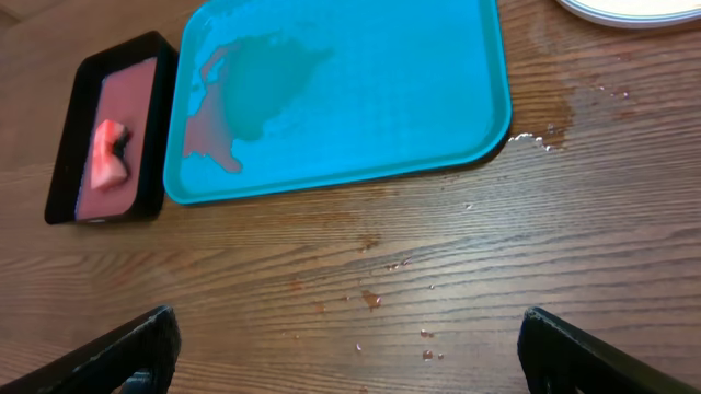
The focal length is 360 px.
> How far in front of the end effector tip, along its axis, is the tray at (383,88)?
313 millimetres.
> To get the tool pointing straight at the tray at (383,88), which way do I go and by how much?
36 millimetres to the right, 19 millimetres up.
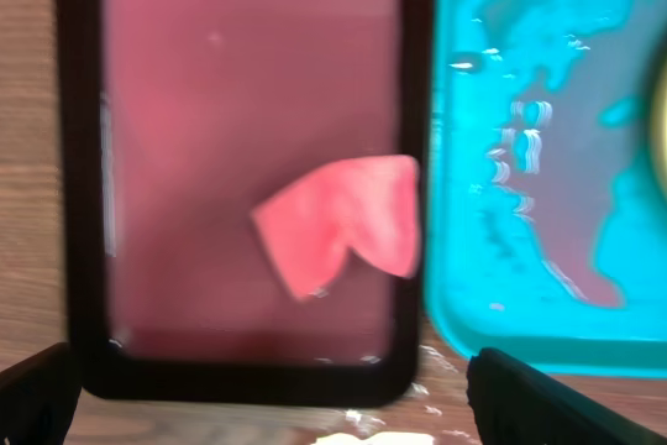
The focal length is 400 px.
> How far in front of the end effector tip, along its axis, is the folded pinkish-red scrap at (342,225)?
109 millimetres.
